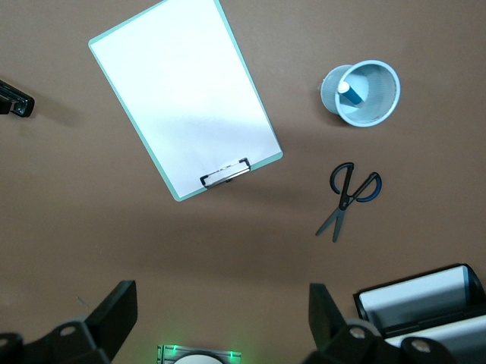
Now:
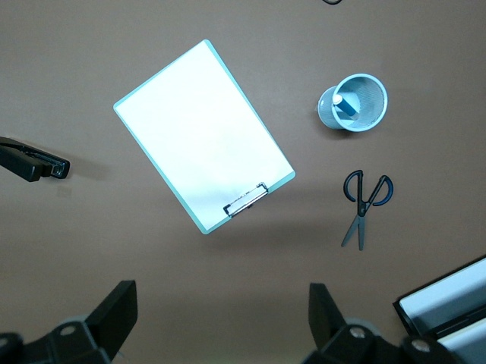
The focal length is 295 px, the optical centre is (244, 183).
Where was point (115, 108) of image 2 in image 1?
[91, 45]
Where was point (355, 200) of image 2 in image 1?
[339, 192]
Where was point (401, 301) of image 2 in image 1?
[361, 294]
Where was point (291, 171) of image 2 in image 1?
[278, 151]
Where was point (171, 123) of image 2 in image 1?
[155, 75]
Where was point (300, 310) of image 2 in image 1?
[262, 288]
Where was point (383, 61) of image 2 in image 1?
[406, 46]
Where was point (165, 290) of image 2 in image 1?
[129, 249]
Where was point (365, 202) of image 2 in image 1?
[349, 196]
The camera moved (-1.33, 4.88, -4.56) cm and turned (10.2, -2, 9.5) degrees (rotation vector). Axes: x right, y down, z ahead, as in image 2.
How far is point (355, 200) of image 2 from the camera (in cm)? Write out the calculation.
Match in image 1: (339, 192)
Lens distortion: small
Corrected for the turn = (339, 192) rotated by (-10.2, 2, -9.5) degrees = (357, 228)
Disparity in y = 228 - 200 = 28 px
Pixels from centre = 228 - 183 = 45 px
Depth = (focal length · move down - pixels from centre · move ahead) / disparity = (295 · 4.88 - 45 · (-4.56)) / 28 = (1439.6 - (-205.2)) / 28 = 1644.8 / 28 = 58.7 cm
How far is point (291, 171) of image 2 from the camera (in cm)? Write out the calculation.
Match in image 1: (278, 151)
Lens distortion: small
Corrected for the turn = (278, 151) rotated by (-10.2, 2, -9.5) degrees = (287, 197)
Disparity in y = 197 - 171 = 26 px
Pixels from centre = 197 - 183 = 14 px
Depth = (focal length · move down - pixels from centre · move ahead) / disparity = (295 · 4.88 - 14 · (-4.56)) / 26 = (1439.6 - (-63.84)) / 26 = 1503.44 / 26 = 57.8 cm
